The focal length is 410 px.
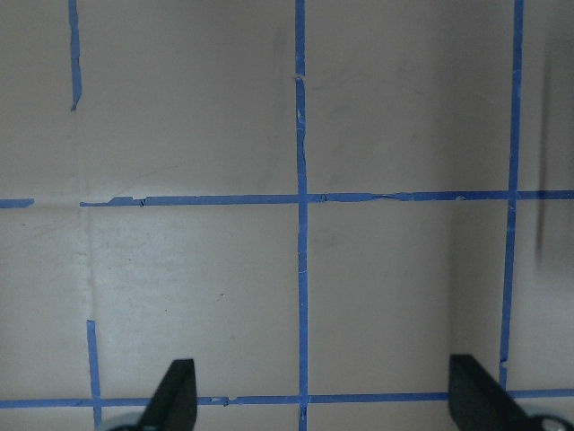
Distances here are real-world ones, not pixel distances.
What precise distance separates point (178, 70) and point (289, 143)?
143 millimetres

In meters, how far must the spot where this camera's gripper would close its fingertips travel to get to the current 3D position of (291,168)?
0.324

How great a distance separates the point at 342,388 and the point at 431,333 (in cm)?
12.5

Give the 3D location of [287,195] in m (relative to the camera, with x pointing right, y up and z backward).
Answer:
(-0.005, 0.020, -0.467)

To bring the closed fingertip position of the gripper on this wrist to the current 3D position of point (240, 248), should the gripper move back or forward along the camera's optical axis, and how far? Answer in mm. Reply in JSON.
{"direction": "forward", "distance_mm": 314}

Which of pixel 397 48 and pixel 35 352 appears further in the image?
pixel 35 352

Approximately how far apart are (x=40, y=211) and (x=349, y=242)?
0.351m

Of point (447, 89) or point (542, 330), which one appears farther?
point (542, 330)

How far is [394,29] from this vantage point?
0.448 metres

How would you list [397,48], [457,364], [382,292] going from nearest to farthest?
[457,364], [397,48], [382,292]

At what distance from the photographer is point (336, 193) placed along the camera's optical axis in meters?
0.467

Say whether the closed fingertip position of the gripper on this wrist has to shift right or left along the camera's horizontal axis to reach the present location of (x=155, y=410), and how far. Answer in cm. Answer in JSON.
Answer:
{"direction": "left", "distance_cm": 4.8}

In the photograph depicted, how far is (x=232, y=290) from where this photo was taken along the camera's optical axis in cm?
47.9

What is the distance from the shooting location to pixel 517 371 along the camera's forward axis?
0.494 meters

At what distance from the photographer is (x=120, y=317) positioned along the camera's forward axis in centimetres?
48.1

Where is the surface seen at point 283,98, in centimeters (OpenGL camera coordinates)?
(-0.9, 12.6, -45.5)

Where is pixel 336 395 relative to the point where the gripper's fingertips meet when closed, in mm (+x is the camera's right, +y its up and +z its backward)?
(42, -159, -336)

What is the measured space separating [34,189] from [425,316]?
46.9cm

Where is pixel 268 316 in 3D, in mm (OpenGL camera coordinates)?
(-28, -121, -483)

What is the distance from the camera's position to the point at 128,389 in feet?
1.612

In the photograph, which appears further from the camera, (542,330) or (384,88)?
(542,330)

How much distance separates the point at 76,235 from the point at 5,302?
0.117 m

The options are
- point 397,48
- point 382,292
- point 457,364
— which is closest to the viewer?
point 457,364

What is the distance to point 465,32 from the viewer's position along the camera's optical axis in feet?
1.473

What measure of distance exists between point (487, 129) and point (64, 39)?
47.3 centimetres

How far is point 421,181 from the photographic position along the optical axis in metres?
0.467

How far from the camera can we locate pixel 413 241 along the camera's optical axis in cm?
47.5
